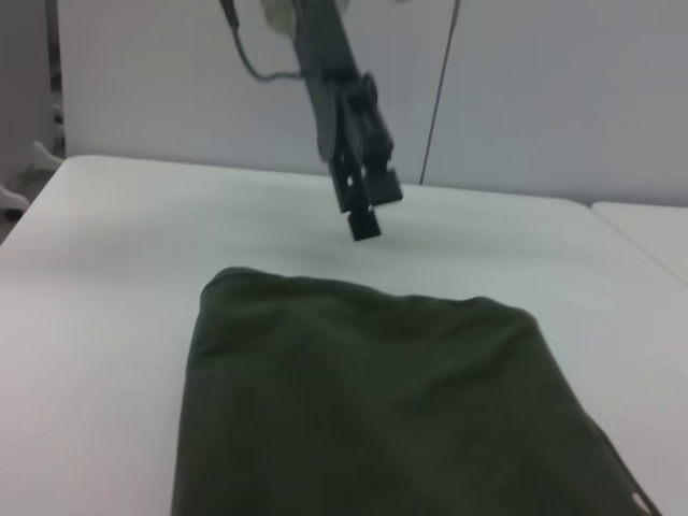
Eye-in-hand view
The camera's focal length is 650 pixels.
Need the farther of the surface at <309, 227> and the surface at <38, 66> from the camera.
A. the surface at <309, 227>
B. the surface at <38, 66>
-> B
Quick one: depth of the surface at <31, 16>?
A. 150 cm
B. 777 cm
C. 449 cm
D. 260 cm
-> D
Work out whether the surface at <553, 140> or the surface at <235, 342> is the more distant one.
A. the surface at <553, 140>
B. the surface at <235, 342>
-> A
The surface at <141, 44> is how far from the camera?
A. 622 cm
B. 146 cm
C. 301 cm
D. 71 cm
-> D
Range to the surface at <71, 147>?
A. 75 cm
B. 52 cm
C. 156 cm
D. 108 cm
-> A
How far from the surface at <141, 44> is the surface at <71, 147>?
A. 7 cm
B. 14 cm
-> B
